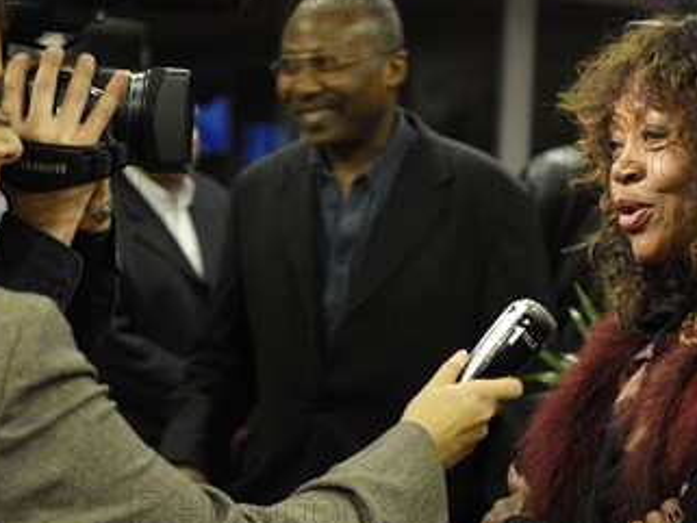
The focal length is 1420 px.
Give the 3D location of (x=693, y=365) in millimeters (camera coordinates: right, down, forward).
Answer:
(382, 115, 1574)

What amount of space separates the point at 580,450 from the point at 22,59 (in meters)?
0.82

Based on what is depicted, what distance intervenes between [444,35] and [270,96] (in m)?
1.11

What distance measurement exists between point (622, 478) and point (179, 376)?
169cm

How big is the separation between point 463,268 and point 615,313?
30.8 inches

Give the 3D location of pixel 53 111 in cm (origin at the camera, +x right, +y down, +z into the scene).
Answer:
(-29, -15, 138)

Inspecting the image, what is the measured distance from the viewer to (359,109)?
2716 millimetres

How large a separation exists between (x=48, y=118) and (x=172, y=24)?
19.4 feet

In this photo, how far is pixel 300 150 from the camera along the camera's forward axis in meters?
2.81

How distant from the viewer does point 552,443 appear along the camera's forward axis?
5.74ft

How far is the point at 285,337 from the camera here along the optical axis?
2.62 m

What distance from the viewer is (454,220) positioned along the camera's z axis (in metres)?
2.61

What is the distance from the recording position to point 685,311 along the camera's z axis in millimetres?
1684

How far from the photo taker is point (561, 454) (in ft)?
5.70

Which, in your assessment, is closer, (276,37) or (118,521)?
(118,521)

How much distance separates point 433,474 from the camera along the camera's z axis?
127 cm

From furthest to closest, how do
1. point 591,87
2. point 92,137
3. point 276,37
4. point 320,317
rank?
point 276,37 > point 320,317 > point 591,87 > point 92,137

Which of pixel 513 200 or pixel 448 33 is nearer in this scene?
pixel 513 200

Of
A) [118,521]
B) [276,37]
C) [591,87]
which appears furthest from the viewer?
[276,37]

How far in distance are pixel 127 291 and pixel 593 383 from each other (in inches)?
66.8

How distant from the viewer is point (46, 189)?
4.60 ft

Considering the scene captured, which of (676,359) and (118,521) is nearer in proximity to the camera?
(118,521)

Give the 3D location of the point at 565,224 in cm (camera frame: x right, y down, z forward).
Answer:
(49, -8, 322)
